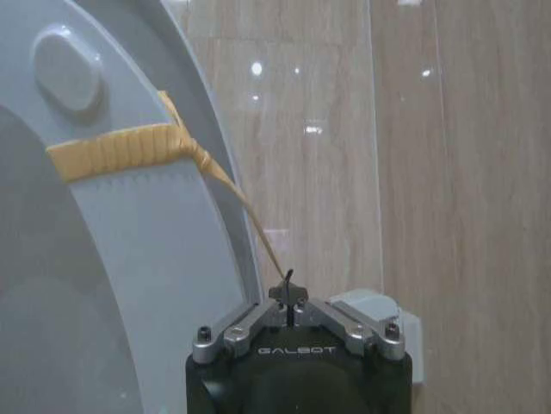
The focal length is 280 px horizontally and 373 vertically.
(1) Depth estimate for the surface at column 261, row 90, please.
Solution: 694mm
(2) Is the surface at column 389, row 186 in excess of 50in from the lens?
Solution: no
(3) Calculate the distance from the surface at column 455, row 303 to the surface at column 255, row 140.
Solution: 474mm
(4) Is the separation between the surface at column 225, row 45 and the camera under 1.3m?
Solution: yes
